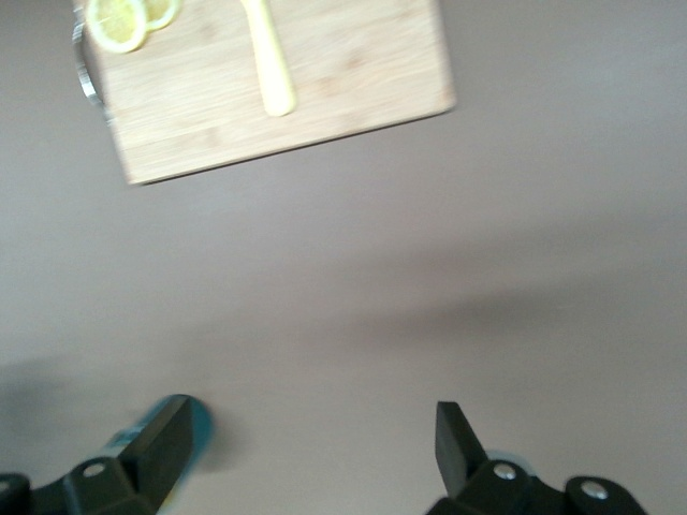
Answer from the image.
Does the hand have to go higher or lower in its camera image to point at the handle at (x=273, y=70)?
up

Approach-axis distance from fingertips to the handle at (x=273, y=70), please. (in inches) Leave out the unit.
10.3

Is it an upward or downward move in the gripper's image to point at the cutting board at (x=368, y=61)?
up

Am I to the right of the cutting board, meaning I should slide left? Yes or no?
No

